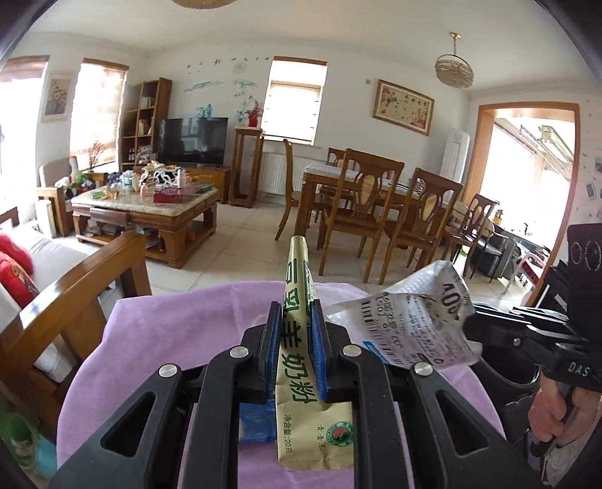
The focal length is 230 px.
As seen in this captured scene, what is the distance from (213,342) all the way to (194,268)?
5.097 ft

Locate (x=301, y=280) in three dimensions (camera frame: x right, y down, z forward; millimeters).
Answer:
(3, 16, 128)

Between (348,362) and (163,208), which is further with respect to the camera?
(163,208)

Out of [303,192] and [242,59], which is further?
[242,59]

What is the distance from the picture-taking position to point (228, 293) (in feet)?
1.21

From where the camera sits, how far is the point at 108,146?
270.1 centimetres

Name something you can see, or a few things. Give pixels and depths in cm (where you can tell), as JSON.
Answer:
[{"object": "purple tablecloth", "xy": [180, 331], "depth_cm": 28.2}, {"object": "gold sachet", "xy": [297, 353], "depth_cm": 10.4}, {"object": "silver wrapper", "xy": [417, 323]}, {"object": "cluttered coffee table", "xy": [146, 210], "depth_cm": 144.1}]

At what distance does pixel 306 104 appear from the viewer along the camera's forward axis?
3051mm

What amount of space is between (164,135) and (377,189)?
3393 millimetres

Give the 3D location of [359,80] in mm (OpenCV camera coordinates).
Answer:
(973, -2619, 2756)

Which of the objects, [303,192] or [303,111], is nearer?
[303,192]

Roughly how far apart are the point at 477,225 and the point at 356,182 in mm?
1961

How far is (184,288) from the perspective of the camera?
1.45 metres

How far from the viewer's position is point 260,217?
2911mm

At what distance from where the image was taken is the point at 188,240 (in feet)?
5.98

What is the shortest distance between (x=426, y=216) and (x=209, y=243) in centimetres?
191.3

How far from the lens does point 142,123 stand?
9.405ft

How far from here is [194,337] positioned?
0.28 metres
